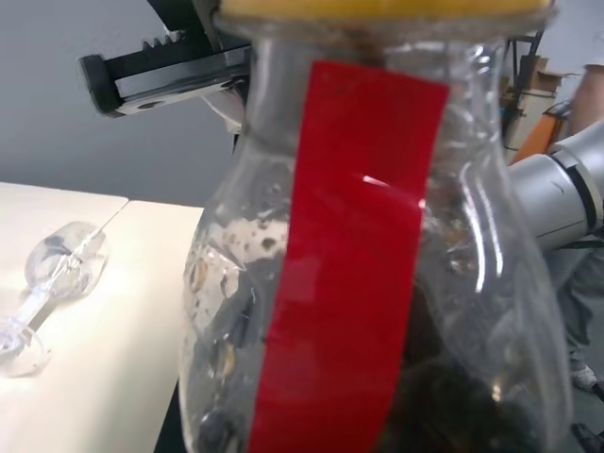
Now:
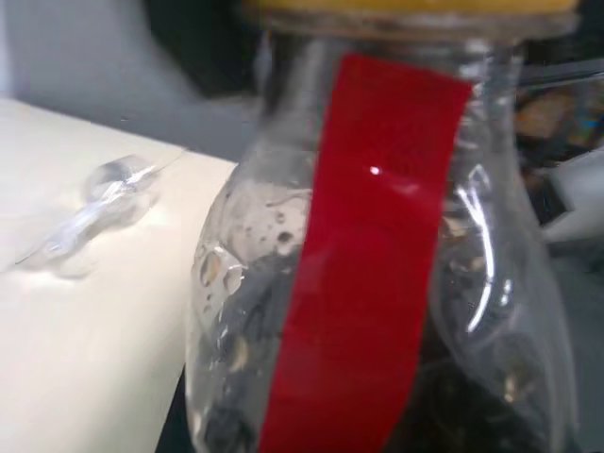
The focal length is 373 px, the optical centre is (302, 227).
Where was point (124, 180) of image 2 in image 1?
[69, 251]
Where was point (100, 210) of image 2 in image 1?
[49, 290]
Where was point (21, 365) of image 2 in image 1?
out of view
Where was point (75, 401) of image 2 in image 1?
out of view
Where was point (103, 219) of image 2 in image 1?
[53, 298]
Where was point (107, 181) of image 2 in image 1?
[52, 255]
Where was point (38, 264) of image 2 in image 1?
out of view
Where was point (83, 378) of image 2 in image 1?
out of view
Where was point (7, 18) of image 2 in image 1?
out of view
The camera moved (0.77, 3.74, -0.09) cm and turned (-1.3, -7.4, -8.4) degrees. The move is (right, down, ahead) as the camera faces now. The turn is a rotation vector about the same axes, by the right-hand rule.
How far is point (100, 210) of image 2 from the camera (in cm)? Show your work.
Same point in image 1: (49, 290)
Lens distortion: small
With the camera's turn undone = (49, 290) rotated by (1.3, 7.4, 8.4) degrees = (109, 246)
Disparity in y = 246 - 210 = 36 px
Pixels from centre = 246 - 227 = 19 px
Depth = (focal length * move down - pixels from centre * move ahead) / disparity = (373 * 3.74 - 19 * (-0.09)) / 36 = (1395.02 - (-1.71)) / 36 = 1396.73 / 36 = 38.8 cm
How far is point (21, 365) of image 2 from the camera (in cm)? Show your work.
Same point in image 1: out of view, so can't triangulate
Depth ~ 26.3 cm
